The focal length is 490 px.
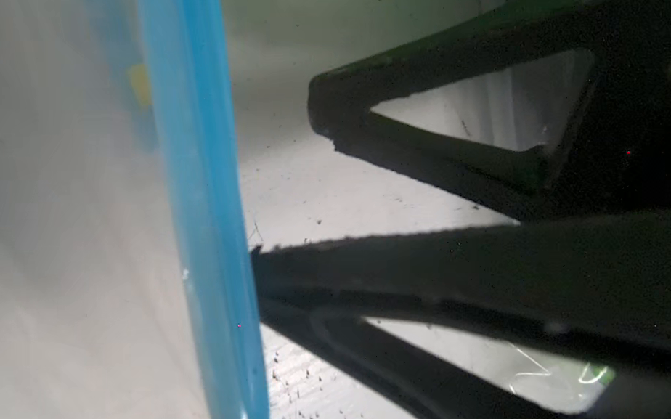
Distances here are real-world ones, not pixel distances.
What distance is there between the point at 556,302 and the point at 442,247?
0.050ft

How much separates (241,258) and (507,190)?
83 millimetres

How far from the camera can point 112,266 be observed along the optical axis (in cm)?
16.4

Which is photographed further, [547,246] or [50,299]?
[50,299]

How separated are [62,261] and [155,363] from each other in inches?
1.95

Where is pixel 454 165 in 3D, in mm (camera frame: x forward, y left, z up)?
(134, -29, 11)

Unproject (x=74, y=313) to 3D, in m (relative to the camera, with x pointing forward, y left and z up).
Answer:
(0.159, 0.092, -0.034)

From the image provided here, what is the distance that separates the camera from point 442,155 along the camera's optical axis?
0.133 m

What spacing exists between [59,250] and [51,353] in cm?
3.4

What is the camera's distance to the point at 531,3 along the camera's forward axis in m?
0.112

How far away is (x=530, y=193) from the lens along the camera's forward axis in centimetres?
13.7

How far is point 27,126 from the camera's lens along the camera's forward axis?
0.150 metres

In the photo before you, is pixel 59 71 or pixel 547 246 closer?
pixel 547 246

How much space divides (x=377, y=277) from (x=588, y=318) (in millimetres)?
25

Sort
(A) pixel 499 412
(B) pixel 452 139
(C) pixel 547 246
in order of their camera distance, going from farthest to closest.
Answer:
(B) pixel 452 139 → (A) pixel 499 412 → (C) pixel 547 246

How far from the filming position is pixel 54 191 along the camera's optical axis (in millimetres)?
154

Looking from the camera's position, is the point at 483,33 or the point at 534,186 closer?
the point at 483,33

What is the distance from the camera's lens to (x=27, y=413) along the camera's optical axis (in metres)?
0.153

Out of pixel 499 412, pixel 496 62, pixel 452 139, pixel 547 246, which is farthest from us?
pixel 452 139

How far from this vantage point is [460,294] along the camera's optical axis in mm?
68

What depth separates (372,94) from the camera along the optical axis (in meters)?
0.121

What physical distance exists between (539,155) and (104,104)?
0.449ft

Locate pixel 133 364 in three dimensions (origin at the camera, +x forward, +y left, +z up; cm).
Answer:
(16.9, 7.5, -5.3)
